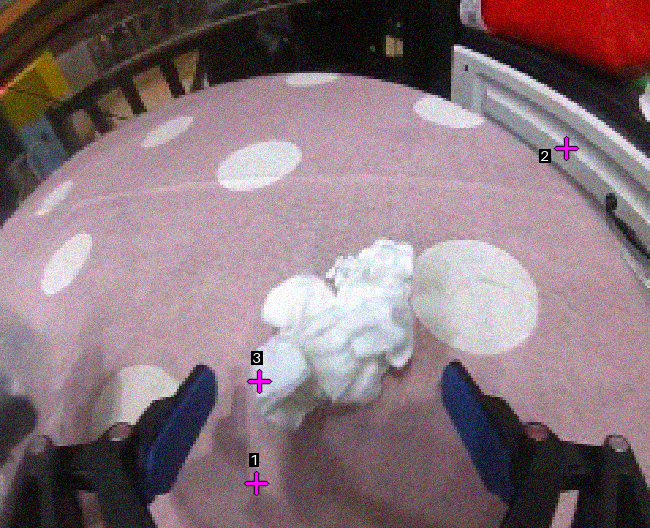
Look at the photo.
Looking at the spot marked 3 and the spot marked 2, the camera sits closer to the spot marked 3.
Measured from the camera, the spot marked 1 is 10.9cm away.
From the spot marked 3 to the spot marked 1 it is 4.8cm.
